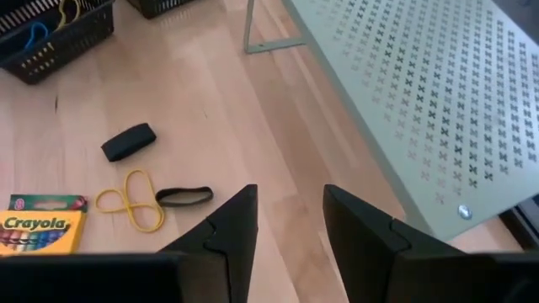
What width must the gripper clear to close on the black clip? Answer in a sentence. Side to side, the width of the black clip is about 0.026 meters.
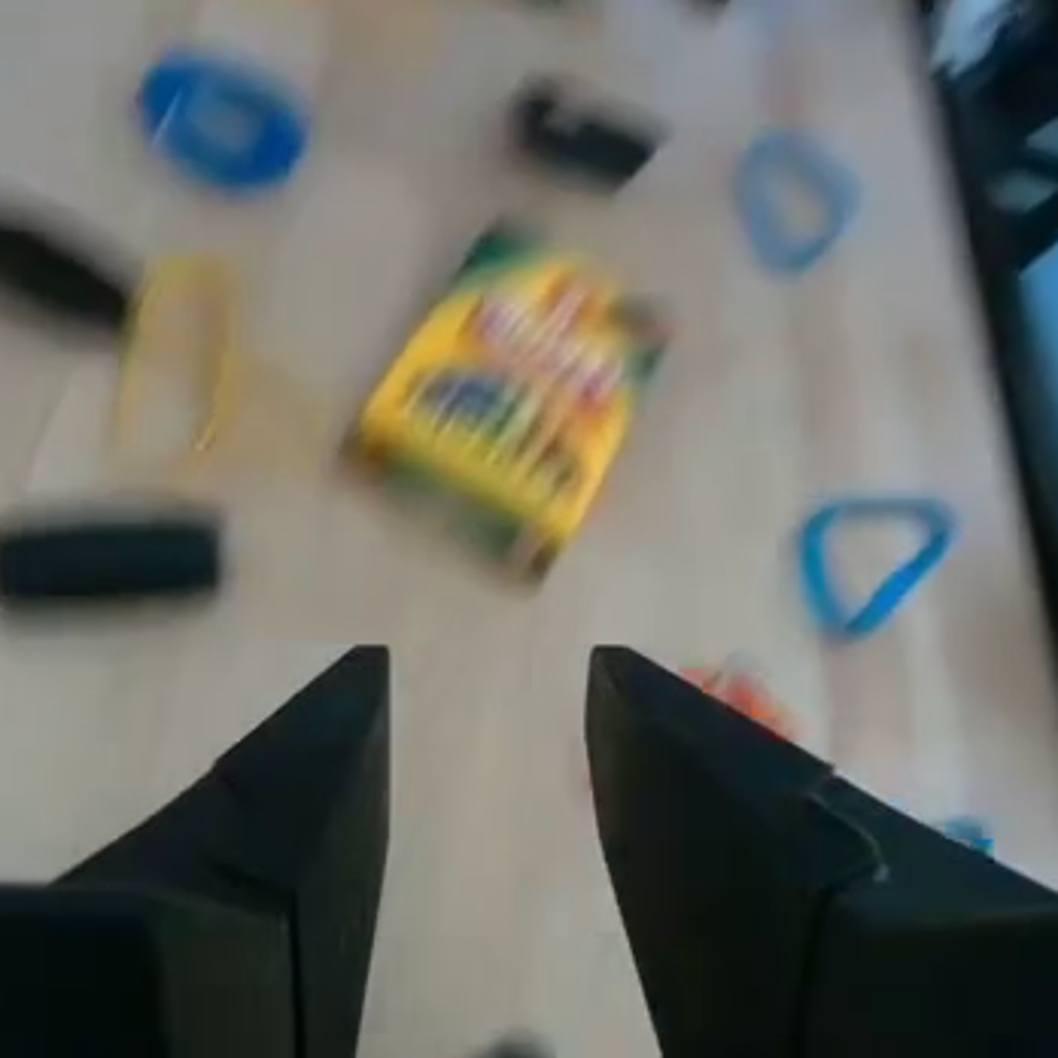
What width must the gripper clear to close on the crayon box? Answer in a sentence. Side to side, the width of the crayon box is about 0.074 meters.
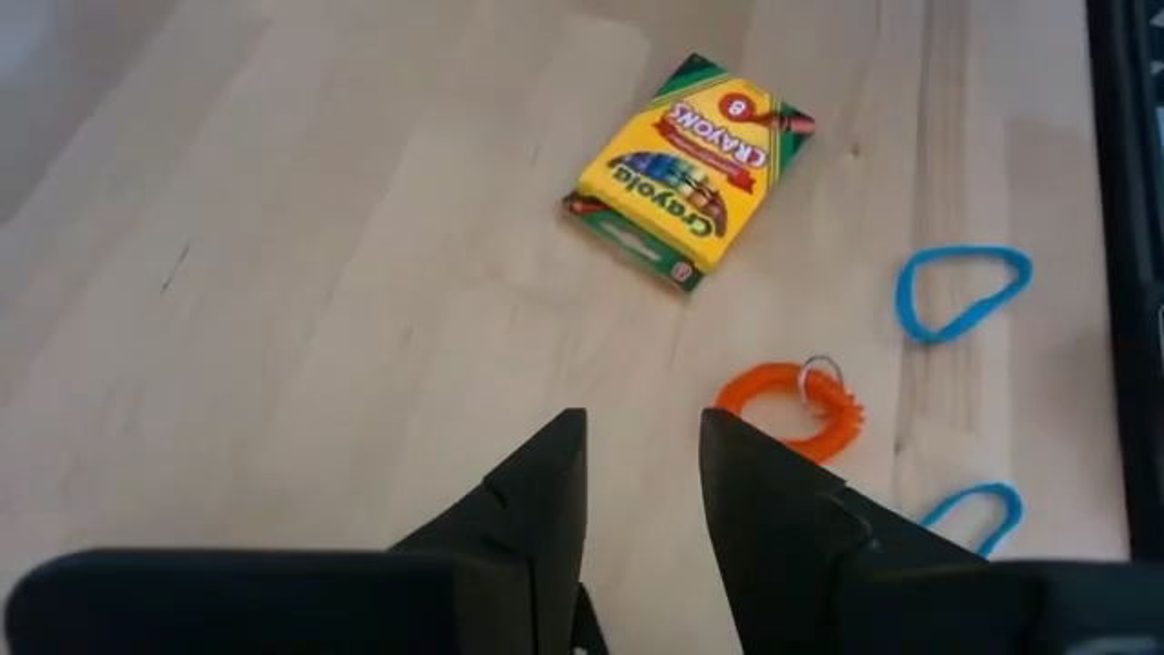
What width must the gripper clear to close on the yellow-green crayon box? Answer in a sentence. Side to side, the width of the yellow-green crayon box is about 0.072 meters.
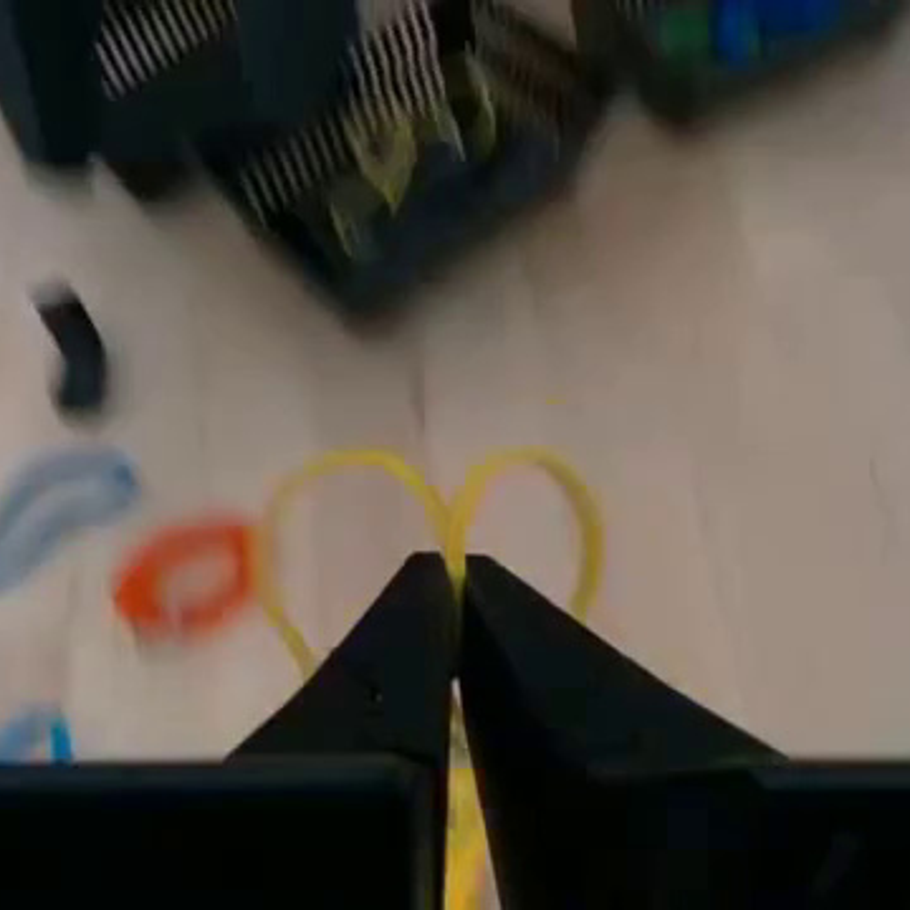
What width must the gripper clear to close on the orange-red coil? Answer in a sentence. Side to side, the width of the orange-red coil is about 0.051 meters.
